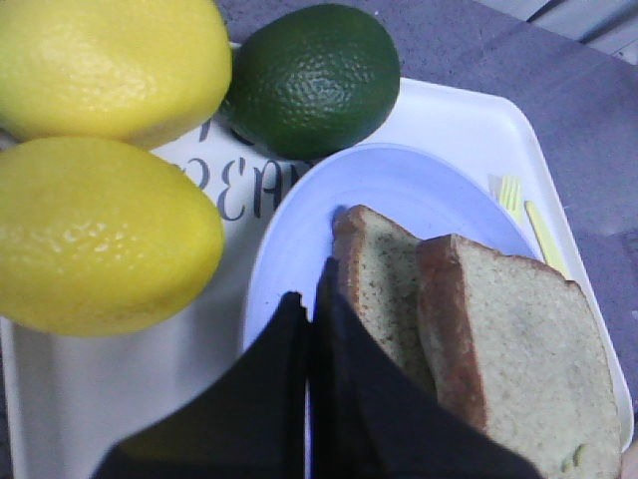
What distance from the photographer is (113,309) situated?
135 mm

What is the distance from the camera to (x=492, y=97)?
387 mm

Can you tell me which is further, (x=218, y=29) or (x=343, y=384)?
(x=218, y=29)

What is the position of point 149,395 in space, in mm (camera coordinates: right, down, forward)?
(-61, 63, 175)

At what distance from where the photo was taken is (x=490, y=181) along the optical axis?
36.0 cm

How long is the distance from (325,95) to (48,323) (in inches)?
5.09

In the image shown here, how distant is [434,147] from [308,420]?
255 millimetres

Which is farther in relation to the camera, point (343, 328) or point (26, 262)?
point (26, 262)

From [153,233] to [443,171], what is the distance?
19.0 cm

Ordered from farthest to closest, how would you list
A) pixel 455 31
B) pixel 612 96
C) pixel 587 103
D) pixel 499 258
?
1. pixel 612 96
2. pixel 587 103
3. pixel 455 31
4. pixel 499 258

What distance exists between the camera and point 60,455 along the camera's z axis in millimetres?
153

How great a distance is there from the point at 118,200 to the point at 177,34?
0.209ft

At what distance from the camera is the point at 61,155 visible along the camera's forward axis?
0.13 metres

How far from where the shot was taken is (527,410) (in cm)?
19.7

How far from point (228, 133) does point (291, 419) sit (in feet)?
0.58

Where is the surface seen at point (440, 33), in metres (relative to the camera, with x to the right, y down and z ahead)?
(0.098, -0.150, 0.401)

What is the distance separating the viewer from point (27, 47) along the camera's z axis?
13.7cm

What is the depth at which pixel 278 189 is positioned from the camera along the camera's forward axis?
240 millimetres

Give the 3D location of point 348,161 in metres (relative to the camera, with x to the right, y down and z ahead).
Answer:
(0.014, -0.028, 0.239)

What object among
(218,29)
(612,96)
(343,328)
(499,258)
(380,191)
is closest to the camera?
(343,328)

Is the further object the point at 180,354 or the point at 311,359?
the point at 180,354

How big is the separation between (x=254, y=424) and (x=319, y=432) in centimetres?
3.7

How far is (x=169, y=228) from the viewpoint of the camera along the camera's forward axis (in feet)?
0.46
